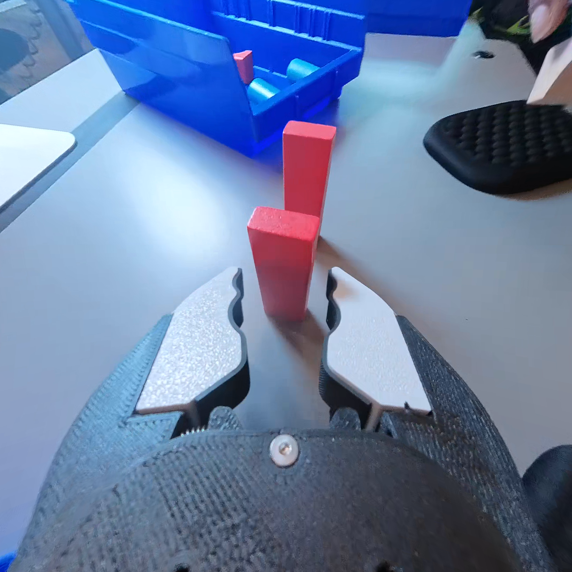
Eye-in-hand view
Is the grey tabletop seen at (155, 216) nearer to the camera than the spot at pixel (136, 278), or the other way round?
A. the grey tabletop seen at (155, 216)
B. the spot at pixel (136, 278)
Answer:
B
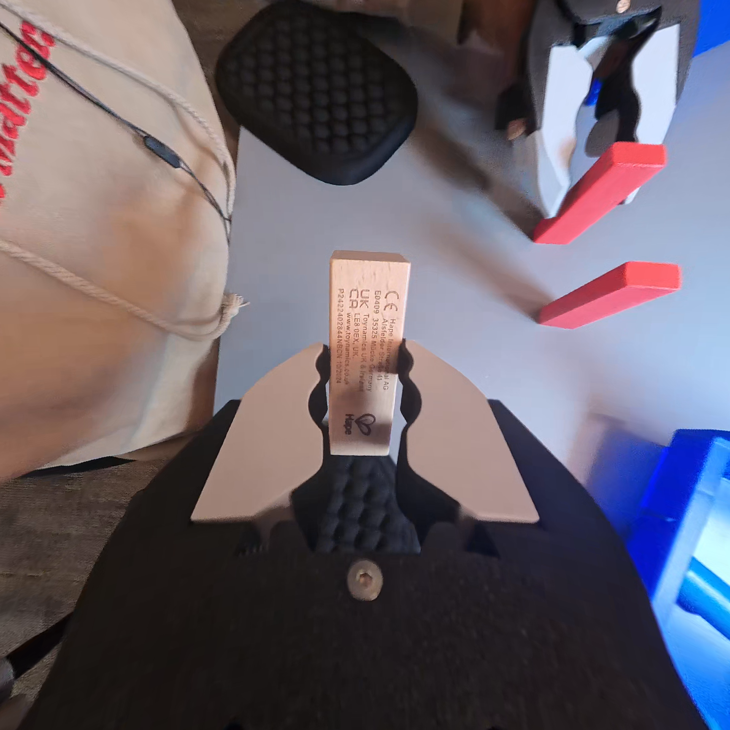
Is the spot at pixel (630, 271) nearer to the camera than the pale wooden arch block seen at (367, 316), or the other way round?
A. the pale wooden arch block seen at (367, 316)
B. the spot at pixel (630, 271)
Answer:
A
